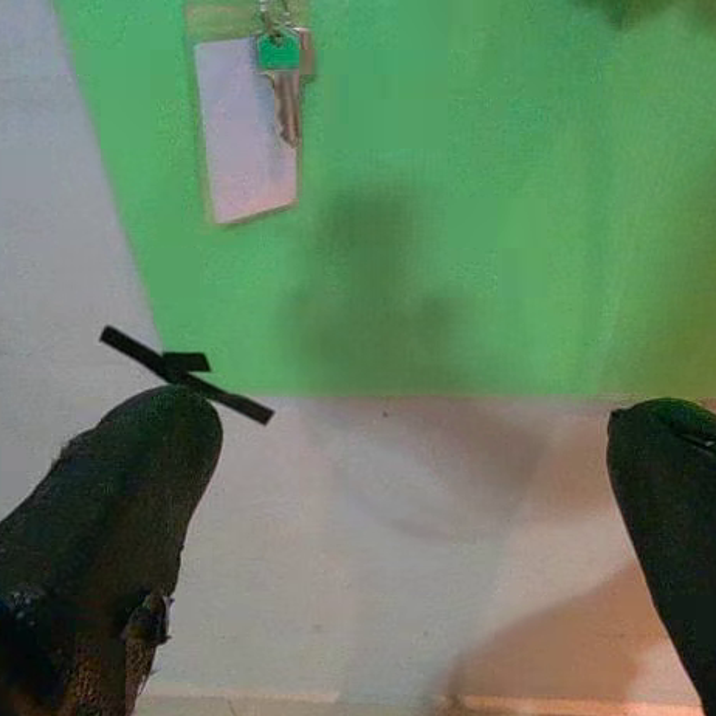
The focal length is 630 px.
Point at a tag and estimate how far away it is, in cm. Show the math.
Pixel: (250, 163)
Edges: (238, 38), (257, 212)
Span in the image = sqrt((257 - 238)^2 + (212 - 38)^2) = 175 px
Actual span ≈ 7.4 cm
Distance = focal length * actual span / span in the image = 630 * 7.4 / 175 = 26.6 cm
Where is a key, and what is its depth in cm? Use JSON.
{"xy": [278, 47], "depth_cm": 26.1}
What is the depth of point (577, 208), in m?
0.324
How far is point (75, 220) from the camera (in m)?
0.348
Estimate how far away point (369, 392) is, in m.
0.424
